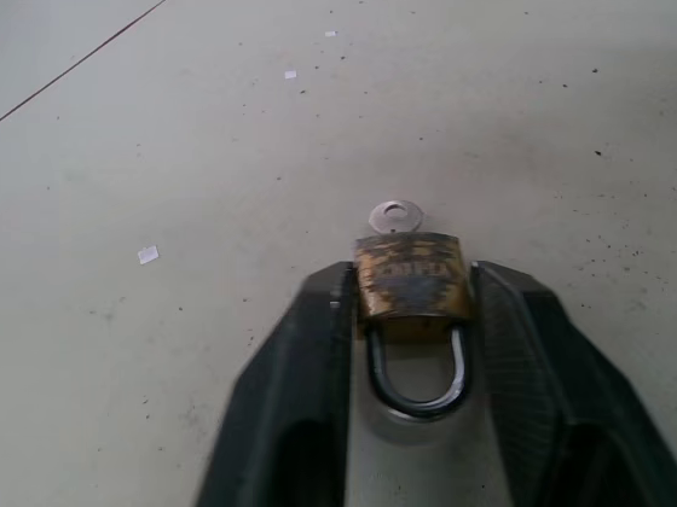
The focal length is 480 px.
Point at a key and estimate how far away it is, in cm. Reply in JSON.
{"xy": [395, 216], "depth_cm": 12.3}
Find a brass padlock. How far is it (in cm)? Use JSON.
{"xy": [414, 277], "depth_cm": 9.4}
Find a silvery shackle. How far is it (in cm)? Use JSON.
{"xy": [423, 397], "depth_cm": 9.0}
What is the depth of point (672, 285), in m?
0.104
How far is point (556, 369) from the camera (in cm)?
6.3
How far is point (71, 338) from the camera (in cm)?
10.8
